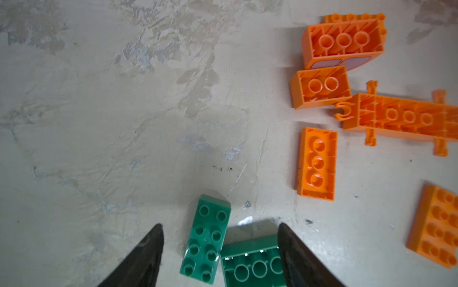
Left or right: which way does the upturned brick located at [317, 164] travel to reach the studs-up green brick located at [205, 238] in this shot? left
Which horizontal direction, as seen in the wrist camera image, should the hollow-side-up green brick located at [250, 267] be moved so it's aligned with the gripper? left
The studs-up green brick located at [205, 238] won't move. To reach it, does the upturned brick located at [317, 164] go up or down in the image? down
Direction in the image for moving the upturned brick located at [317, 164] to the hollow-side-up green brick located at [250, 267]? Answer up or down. down
